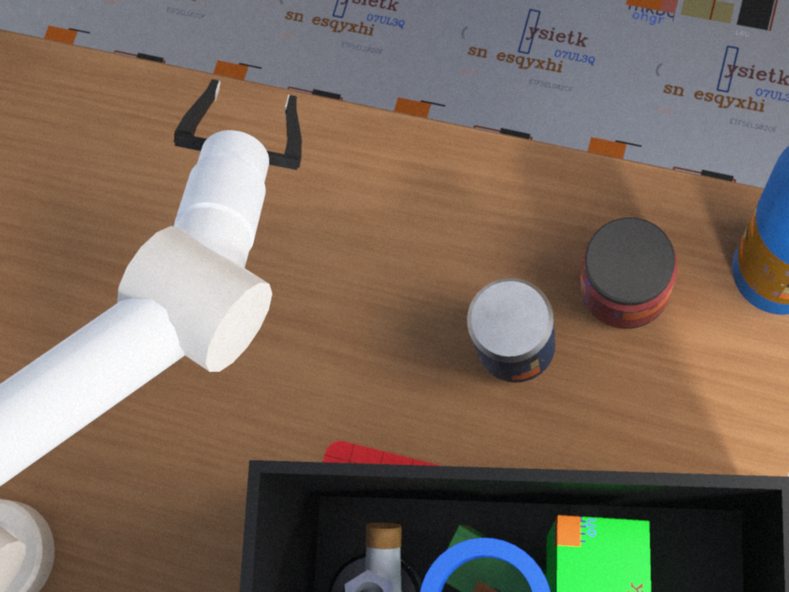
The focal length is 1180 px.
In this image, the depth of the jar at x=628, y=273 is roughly 40.2 inches.
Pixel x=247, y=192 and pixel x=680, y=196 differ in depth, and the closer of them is pixel x=247, y=192.
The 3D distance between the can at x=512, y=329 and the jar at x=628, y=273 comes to 4.4 inches.
